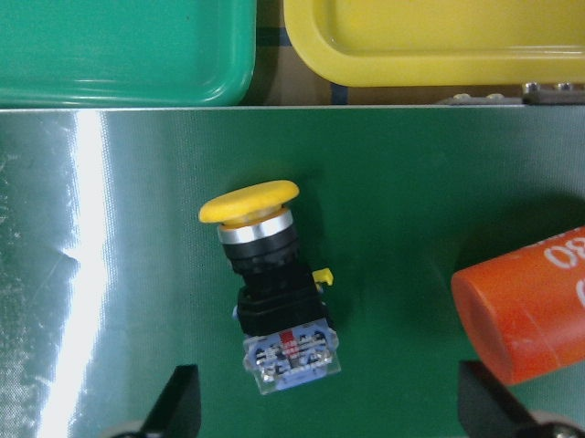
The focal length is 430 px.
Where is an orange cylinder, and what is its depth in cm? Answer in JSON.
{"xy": [530, 311], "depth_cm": 14.4}
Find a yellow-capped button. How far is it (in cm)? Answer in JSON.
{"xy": [272, 284], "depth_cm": 15.8}
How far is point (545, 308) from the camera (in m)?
0.143
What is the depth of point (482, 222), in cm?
18.3
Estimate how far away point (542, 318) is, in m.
0.143
